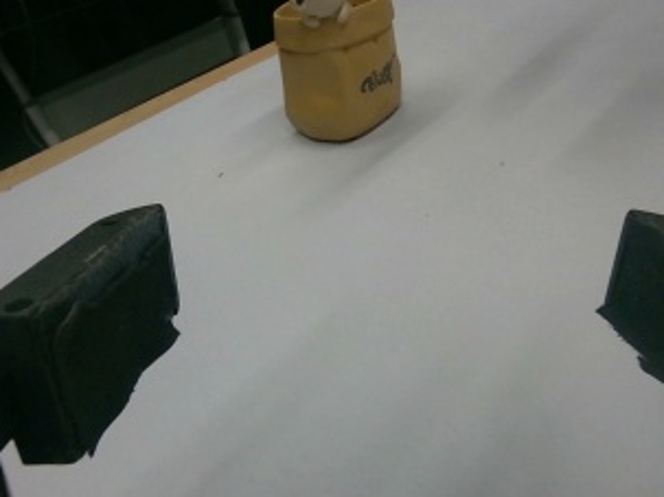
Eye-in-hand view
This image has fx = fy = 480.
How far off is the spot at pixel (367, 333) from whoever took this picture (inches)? 7.7
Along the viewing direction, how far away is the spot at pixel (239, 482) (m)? 0.159
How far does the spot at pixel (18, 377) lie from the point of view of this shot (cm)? 6.6
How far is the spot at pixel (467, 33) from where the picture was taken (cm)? 42.3
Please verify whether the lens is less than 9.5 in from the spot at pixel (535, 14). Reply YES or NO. NO
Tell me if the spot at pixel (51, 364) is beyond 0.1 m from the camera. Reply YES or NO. NO
